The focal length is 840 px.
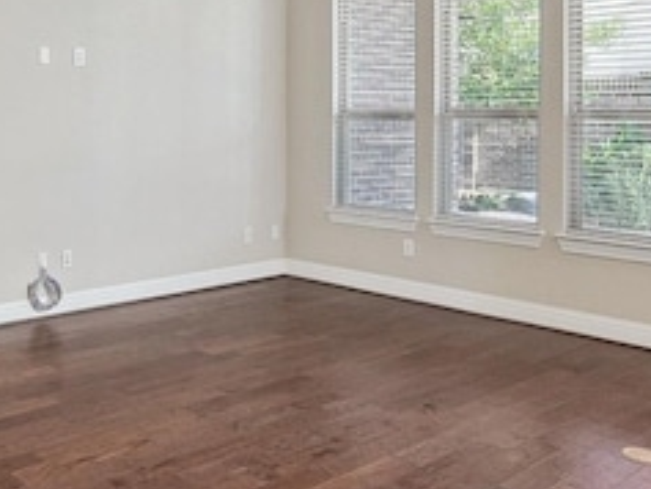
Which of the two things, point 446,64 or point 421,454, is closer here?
point 421,454

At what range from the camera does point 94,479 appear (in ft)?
10.3

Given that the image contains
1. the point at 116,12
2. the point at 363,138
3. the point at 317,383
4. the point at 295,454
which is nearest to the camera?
the point at 295,454

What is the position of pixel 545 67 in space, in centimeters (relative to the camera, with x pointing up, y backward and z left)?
(113, -565, -132)

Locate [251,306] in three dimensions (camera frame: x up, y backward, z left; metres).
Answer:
(-0.42, -5.99, 0.54)

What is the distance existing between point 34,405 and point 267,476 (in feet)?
3.96

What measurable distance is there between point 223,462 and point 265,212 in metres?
3.66

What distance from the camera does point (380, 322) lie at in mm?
5742

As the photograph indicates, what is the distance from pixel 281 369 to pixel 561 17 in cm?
280

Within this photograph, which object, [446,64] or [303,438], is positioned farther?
[446,64]

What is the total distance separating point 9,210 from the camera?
5.05 metres

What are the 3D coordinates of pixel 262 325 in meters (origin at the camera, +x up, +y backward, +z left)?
(-0.50, -5.50, 0.43)

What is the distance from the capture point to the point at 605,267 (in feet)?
18.4

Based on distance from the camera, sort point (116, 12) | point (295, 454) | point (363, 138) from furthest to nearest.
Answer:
point (363, 138) → point (116, 12) → point (295, 454)

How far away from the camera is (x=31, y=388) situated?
404cm

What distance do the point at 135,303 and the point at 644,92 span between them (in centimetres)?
340

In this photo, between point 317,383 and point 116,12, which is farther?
point 116,12

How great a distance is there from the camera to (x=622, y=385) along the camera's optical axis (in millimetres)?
4764

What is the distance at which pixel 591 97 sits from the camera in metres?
5.54

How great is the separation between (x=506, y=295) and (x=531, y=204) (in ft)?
2.00

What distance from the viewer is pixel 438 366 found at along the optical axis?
192 inches

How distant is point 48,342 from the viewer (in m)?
4.83

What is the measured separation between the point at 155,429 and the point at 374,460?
891mm
